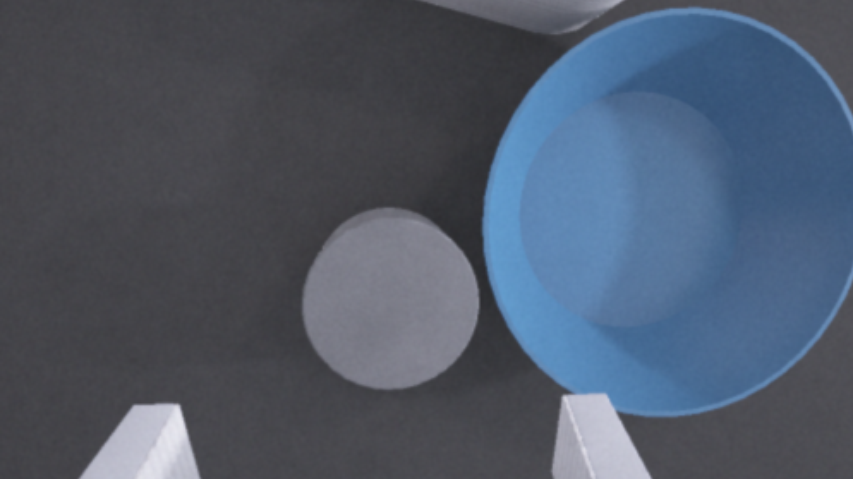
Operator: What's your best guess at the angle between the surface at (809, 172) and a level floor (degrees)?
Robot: 60 deg.
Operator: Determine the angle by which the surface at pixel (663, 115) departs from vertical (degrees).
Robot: 90 deg.
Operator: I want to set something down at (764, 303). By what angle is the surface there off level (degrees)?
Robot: 59 deg.
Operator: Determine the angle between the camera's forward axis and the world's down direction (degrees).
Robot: 10 deg.
